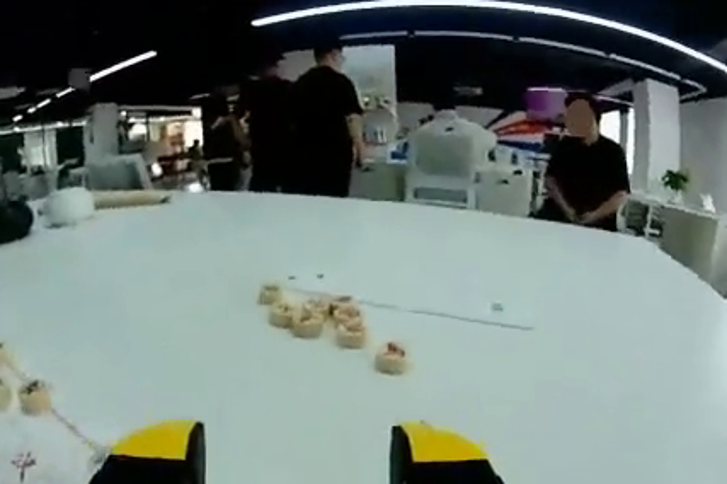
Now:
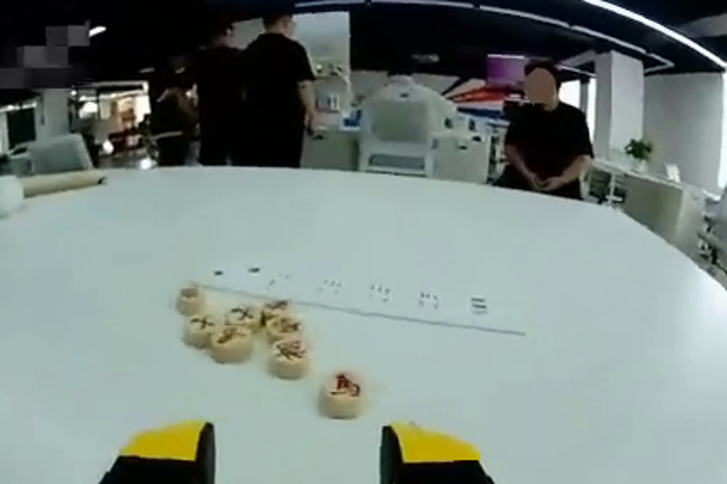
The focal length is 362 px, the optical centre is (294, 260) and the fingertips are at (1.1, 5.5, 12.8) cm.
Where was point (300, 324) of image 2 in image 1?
[360, 312]
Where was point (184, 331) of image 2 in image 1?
[269, 315]
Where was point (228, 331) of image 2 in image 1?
[306, 314]
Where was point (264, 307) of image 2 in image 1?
[332, 301]
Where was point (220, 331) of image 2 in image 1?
[299, 314]
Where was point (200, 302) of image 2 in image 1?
[279, 296]
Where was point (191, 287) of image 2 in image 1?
[272, 284]
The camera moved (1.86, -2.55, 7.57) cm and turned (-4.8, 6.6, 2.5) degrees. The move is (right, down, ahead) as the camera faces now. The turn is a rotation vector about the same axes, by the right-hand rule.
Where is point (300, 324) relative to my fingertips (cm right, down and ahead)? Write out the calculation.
In image 1: (360, 312)
Lens distortion: small
With the camera's turn undone = (360, 312) rotated by (4.8, -6.6, -2.5) degrees = (319, 279)
Disparity in y = 279 - 324 = -45 px
Pixels from centre = 279 - 260 = 19 px
Depth = (focal length * move down - pixels from centre * move ahead) / disparity = (362 * (-2.55) - 19 * 7.57) / (-45) = (-923.1 - 143.83) / (-45) = -1066.93 / (-45) = 23.7 cm
Right of the camera = (x - centre x) * depth / focal length = (300 - 294) * 23.7 / 362 = 0.4 cm
Down from the camera = (y - centre y) * depth / focal length = (324 - 260) * 23.7 / 362 = 4.2 cm
From the fingertips = (right, down, depth) - fingertips = (0.4, 4.2, 23.7) - (1.1, 5.5, 12.8) = (-0.7, -1.3, 10.9) cm
Is that point where the fingertips would close? no
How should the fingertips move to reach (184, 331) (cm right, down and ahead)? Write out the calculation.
In image 1: (269, 315)
Lens distortion: too large to triangulate
Estimated depth ~ 23.6 cm
Right of the camera ~ -7.5 cm
Down from the camera ~ 4.9 cm
From the fingertips = (right, down, depth) - fingertips = (-7.5, 4.9, 23.6) - (1.1, 5.5, 12.8) = (-8.6, -0.6, 10.8) cm
Is that point where the fingertips would close? no
